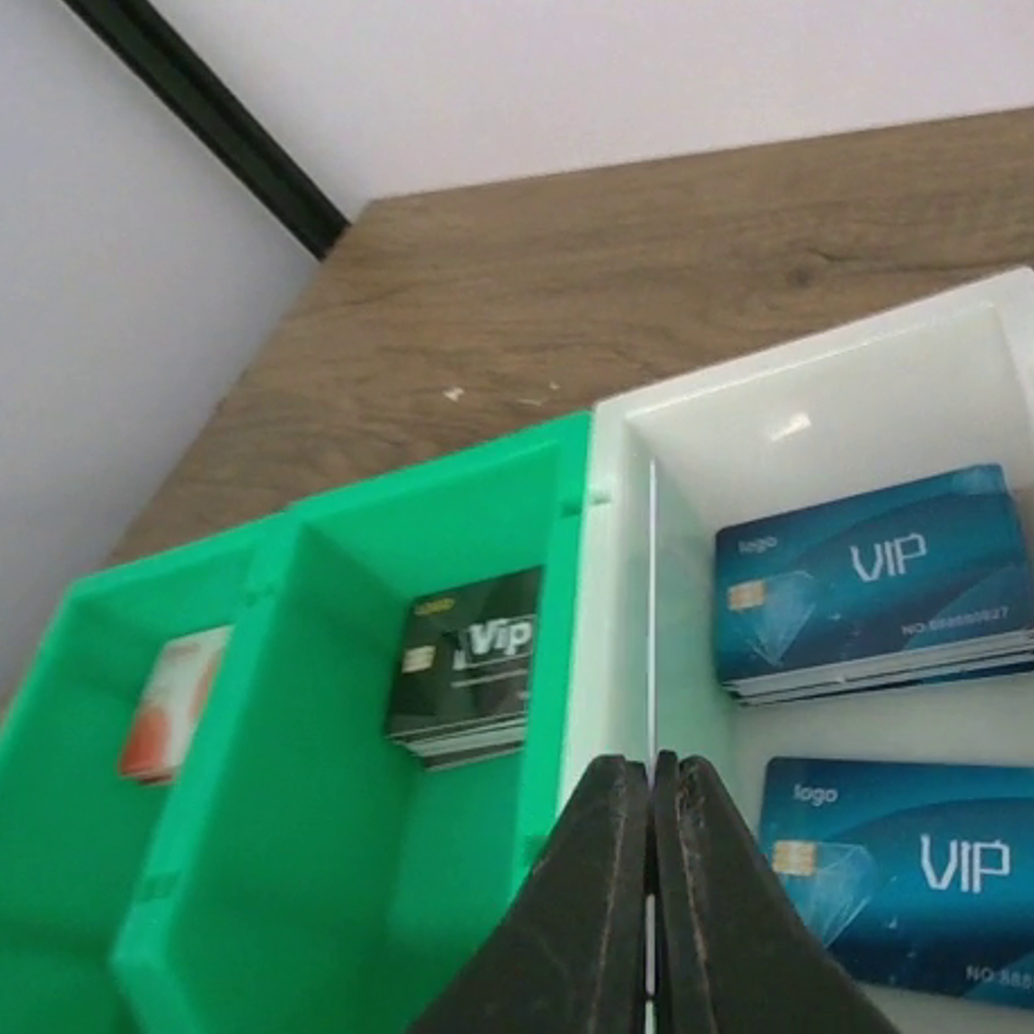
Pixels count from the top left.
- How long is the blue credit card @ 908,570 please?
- 8.8 cm
